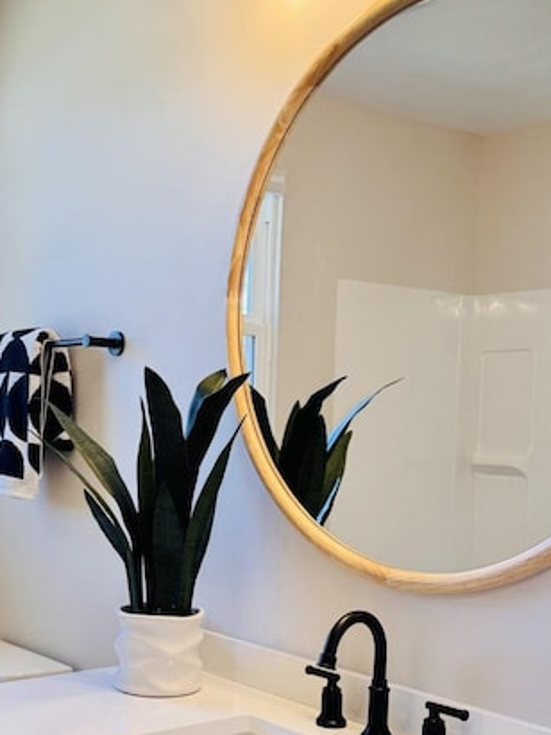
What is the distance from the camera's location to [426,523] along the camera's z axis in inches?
66.9

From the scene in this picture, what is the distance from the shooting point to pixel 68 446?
2.48 m

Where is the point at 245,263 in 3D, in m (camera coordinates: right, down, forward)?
(-0.06, -0.19, 2.06)

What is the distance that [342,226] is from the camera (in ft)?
6.26

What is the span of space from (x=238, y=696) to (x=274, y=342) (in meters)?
0.66

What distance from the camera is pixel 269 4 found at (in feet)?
6.71

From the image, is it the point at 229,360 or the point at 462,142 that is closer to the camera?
the point at 462,142

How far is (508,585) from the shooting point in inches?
62.1

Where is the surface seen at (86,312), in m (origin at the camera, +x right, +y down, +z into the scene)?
(-0.44, -0.13, 2.48)

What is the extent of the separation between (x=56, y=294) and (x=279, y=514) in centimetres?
94

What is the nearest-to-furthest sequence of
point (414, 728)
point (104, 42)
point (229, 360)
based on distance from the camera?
point (414, 728) → point (229, 360) → point (104, 42)

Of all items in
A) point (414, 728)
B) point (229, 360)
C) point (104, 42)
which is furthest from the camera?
point (104, 42)

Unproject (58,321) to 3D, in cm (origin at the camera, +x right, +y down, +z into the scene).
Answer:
(-53, -11, 257)

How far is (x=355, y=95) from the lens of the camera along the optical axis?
6.16 feet

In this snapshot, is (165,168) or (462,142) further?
(165,168)

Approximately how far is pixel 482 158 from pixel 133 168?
2.97 feet

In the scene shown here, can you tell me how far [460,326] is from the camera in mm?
1708

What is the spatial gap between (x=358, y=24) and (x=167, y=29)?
0.58 metres

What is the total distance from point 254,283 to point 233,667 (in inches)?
29.1

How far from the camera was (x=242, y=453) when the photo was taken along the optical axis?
2031 mm

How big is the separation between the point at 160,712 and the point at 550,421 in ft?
2.64

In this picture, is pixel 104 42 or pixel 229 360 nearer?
pixel 229 360

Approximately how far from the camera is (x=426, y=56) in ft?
5.88
